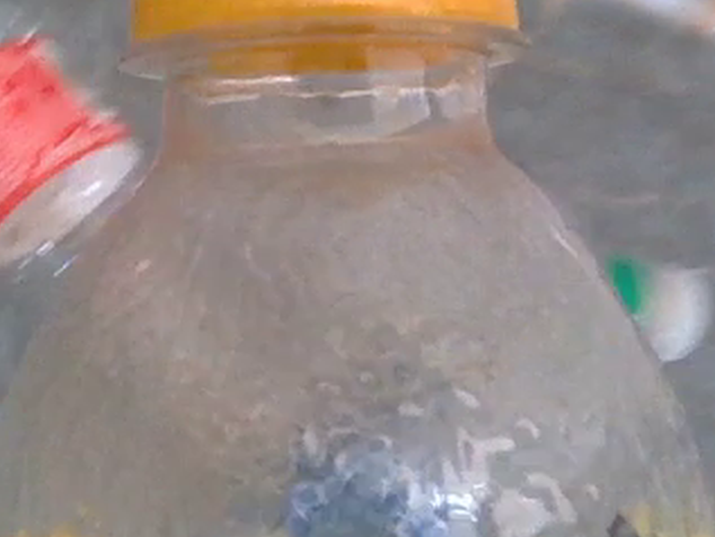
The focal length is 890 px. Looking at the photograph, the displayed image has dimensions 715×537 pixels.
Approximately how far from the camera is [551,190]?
412 millimetres

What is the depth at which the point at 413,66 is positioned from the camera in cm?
6.3

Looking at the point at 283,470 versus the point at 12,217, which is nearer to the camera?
the point at 283,470

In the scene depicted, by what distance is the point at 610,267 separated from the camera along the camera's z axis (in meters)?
0.351

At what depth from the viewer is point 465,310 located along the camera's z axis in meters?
0.059

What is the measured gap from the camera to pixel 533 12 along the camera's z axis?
45.1cm

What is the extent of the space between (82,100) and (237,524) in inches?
9.88

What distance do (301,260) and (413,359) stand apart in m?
0.010

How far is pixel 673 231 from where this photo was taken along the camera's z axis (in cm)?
43.3

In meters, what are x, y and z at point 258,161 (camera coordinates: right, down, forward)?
(-0.007, -0.008, 0.063)

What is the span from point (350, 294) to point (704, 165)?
441 mm

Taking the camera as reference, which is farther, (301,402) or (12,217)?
(12,217)

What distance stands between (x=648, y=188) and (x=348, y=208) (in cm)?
40.4

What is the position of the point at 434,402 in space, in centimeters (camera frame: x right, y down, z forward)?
(0.5, 0.8, 5.5)

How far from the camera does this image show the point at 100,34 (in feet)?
1.166

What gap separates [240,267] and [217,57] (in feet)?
0.048

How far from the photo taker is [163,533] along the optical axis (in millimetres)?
54

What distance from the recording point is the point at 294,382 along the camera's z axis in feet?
0.182

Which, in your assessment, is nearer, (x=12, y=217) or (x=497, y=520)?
(x=497, y=520)

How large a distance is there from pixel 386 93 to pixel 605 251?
0.368 meters

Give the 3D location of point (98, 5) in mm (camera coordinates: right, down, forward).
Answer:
(-107, -109, 360)
